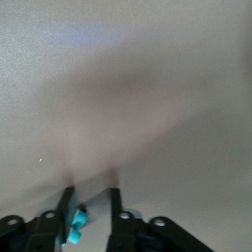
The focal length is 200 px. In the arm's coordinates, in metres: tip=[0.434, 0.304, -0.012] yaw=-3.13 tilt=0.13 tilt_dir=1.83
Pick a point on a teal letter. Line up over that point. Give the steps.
Teal letter: pixel (76, 226)
Spot straight below the gripper: (93, 200)
Error right in the image ≈ -0.014 m
Error up in the image ≈ -0.015 m
Image right, in the arm's axes = (cos(yaw), sin(yaw)) = (cos(-3.13), sin(-3.13)) = (-1.000, -0.012)
Image up, in the arm's axes = (-sin(yaw), cos(yaw)) = (0.012, -1.000)
Move = error right · image right + error up · image up = -0.014 · (-1.000, -0.012) + (-0.015) · (0.012, -1.000) = (0.014, 0.015) m
Target = tip + move = (0.434, 0.304) + (0.014, 0.015) = (0.448, 0.319) m
Distance to move = √(0.014² + 0.015²) = 0.021 m
Lined up already (within 0.02 m)? 0.021 ≥ 0.02, so no
